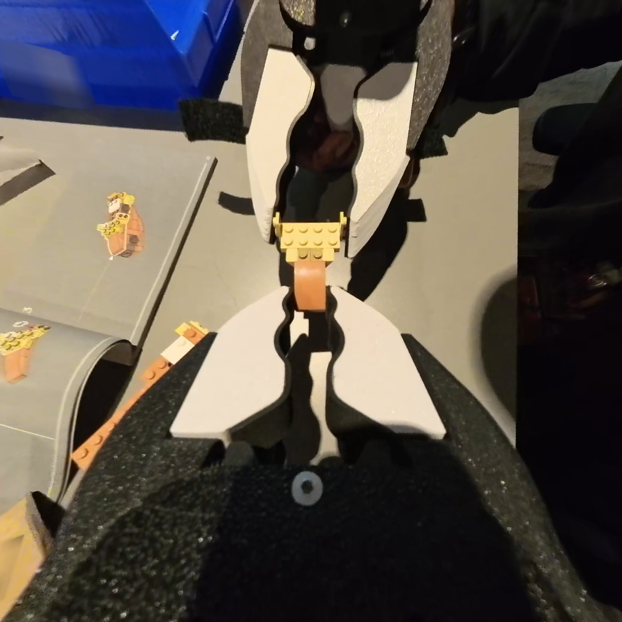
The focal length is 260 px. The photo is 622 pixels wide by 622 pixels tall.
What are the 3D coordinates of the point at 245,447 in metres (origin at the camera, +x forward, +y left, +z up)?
(0.059, 0.015, -0.031)

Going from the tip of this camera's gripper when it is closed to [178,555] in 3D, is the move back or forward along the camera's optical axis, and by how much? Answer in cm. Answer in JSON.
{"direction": "back", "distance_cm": 10.2}

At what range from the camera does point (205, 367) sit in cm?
8.0

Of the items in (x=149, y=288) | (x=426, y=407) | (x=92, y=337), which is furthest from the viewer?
(x=149, y=288)

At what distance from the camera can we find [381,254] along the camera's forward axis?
0.209 meters

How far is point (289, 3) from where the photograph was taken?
0.404 feet

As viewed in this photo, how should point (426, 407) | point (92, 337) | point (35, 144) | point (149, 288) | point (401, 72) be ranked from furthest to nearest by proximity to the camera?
1. point (35, 144)
2. point (149, 288)
3. point (92, 337)
4. point (401, 72)
5. point (426, 407)

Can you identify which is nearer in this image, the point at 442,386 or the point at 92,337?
the point at 442,386

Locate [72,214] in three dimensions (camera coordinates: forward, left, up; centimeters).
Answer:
(23.4, 21.4, 8.7)

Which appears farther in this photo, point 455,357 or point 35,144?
point 35,144

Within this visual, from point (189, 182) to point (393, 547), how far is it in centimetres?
27.8

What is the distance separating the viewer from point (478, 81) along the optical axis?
229 millimetres

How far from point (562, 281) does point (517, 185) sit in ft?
0.300

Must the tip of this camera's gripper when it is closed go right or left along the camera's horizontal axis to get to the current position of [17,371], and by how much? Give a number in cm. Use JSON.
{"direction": "left", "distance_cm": 17.5}

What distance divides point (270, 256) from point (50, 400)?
6.58 inches

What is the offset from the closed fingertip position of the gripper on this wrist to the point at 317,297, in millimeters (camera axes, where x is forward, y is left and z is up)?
(-9, -4, -4)

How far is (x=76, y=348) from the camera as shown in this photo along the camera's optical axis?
16.4 cm

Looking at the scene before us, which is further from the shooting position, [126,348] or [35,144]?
[35,144]

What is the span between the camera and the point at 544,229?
0.673 feet

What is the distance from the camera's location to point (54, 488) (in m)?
0.167

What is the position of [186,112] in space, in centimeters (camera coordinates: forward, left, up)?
(17.1, 8.2, 13.0)

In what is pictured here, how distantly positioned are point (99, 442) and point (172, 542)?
0.463 feet

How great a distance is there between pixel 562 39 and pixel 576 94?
1.467 metres

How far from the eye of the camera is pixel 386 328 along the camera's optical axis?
96mm

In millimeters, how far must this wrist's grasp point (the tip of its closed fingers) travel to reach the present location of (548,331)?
181

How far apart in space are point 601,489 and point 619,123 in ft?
0.775

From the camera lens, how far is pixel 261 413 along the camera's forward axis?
6.7 cm
